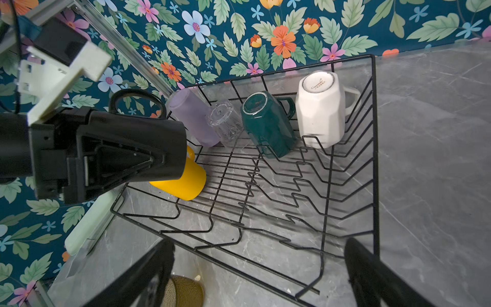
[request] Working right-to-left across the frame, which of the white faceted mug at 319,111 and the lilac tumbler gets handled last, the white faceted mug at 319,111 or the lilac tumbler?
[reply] the lilac tumbler
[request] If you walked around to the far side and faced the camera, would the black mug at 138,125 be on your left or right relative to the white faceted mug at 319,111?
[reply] right
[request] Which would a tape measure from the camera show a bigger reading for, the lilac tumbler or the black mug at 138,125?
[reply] the lilac tumbler
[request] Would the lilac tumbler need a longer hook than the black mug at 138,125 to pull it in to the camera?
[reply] yes
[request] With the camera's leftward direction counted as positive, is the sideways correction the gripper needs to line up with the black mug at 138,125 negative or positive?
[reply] positive
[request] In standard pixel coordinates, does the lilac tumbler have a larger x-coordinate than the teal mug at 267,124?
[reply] no
